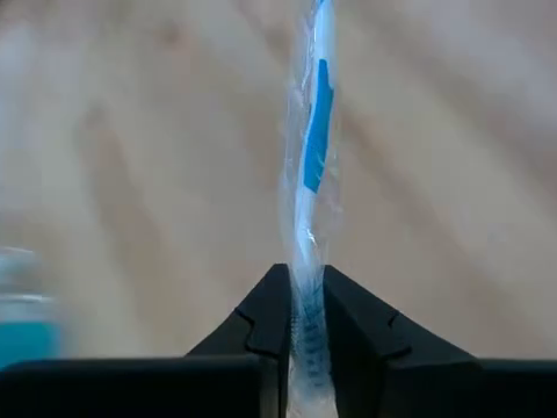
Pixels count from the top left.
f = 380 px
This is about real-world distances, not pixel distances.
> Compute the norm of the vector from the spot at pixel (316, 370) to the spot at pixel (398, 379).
I get 42 millimetres.
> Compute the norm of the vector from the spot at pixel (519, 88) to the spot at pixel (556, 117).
I get 22 millimetres.
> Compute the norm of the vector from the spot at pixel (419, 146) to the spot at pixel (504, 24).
I get 75 millimetres.
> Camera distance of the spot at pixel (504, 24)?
That's 195 millimetres.
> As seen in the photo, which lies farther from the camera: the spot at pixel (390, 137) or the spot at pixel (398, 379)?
The spot at pixel (390, 137) is farther.
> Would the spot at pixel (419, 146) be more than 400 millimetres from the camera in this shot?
Nope.
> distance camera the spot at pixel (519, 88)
Maybe 185 millimetres.
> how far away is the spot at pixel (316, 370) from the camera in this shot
Its depth is about 93 millimetres.
